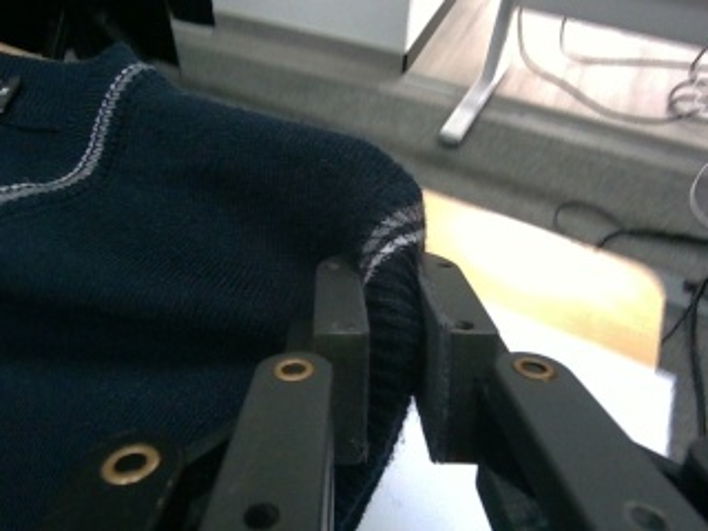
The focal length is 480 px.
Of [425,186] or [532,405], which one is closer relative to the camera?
[532,405]

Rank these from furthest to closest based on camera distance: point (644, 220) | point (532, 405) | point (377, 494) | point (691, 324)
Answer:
point (644, 220) → point (691, 324) → point (377, 494) → point (532, 405)

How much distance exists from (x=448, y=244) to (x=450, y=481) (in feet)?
0.575

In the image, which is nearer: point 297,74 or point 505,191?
point 505,191

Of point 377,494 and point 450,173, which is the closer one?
point 377,494

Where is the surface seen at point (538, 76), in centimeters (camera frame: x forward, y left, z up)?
(169.6, -64.6, 66.3)

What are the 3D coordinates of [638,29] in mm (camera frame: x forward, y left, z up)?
(1305, -764, 634)

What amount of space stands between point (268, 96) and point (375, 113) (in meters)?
0.357

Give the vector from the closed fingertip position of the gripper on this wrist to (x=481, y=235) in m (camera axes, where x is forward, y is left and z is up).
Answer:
(0.261, -0.092, 0.029)

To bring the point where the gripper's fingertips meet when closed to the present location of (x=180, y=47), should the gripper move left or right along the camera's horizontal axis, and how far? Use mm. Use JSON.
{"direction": "left", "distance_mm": 641}

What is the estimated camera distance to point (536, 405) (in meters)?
0.062

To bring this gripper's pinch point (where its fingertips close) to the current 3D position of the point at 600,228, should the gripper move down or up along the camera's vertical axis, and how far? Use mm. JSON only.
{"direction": "up", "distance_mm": 102}

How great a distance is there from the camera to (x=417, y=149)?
1437 millimetres

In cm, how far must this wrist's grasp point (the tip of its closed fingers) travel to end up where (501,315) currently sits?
21.8

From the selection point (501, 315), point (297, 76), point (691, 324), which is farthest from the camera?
point (297, 76)

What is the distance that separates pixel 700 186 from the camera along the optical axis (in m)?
1.379

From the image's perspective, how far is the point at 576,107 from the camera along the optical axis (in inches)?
62.88

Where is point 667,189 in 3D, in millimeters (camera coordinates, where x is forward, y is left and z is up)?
(1375, -883, 216)

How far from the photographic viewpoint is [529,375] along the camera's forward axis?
69mm

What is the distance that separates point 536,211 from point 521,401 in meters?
1.334

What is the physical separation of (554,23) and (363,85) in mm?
907

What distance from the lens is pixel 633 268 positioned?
36.0cm

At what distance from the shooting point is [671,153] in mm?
1470

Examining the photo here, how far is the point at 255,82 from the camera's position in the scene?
1.614 m

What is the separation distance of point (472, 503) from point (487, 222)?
21.4 centimetres

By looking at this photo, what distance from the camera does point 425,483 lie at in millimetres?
242

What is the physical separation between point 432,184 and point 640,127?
29.54 inches
